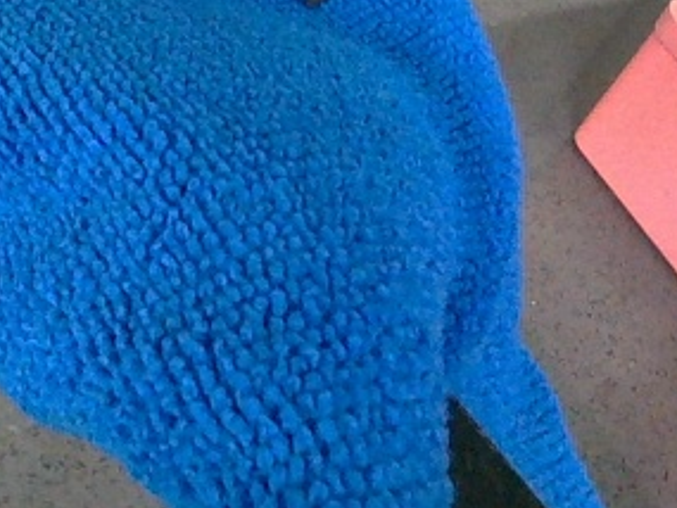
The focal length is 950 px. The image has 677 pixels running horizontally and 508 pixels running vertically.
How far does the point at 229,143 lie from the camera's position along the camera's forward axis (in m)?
0.09

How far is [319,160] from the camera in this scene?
3.36 inches

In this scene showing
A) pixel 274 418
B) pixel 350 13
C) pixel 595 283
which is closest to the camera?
pixel 274 418

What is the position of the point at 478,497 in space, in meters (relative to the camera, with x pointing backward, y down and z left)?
(-0.075, 0.018, -0.011)

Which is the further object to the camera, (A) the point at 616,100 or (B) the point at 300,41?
(A) the point at 616,100

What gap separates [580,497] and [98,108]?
8.1 cm

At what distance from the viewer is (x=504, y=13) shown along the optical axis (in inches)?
25.23

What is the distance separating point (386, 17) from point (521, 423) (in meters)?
0.06

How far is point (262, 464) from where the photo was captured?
0.07 meters

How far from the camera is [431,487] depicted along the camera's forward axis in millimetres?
71

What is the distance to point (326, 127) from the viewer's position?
90 mm

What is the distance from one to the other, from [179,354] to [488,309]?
59mm

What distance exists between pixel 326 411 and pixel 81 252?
0.03 metres

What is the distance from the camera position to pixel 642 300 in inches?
20.62

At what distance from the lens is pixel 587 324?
498mm

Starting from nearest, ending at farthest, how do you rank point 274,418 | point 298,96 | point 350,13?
point 274,418 < point 298,96 < point 350,13

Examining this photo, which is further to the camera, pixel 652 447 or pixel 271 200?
pixel 652 447

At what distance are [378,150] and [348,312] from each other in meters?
0.02

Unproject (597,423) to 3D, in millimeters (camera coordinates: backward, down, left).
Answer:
(-462, 79, -120)

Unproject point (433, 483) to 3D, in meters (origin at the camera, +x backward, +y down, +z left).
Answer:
(-0.072, 0.017, -0.007)

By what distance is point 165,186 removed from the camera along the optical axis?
3.21 inches

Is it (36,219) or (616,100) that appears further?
(616,100)

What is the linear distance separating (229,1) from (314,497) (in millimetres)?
72
